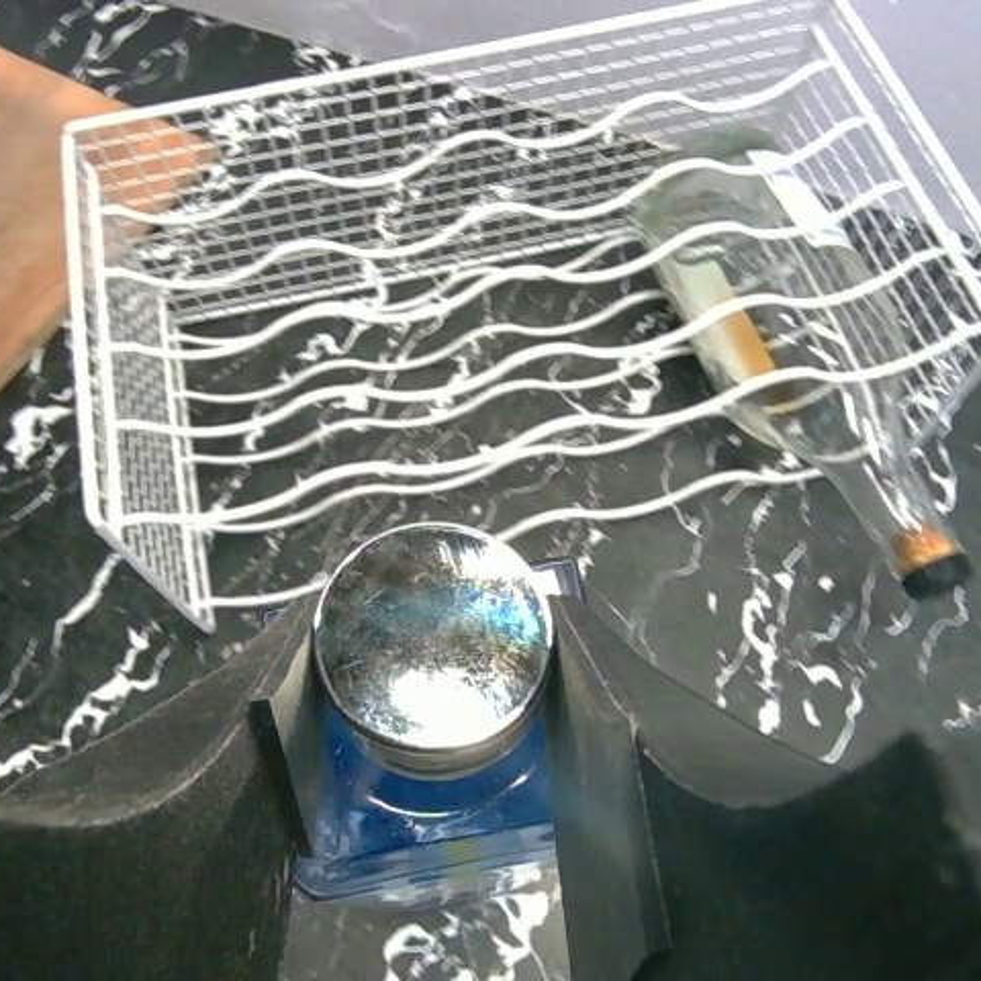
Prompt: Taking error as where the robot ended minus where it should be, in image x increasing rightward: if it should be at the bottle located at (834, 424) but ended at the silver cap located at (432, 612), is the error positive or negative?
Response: negative

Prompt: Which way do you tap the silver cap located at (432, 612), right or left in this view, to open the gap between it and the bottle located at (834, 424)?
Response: left

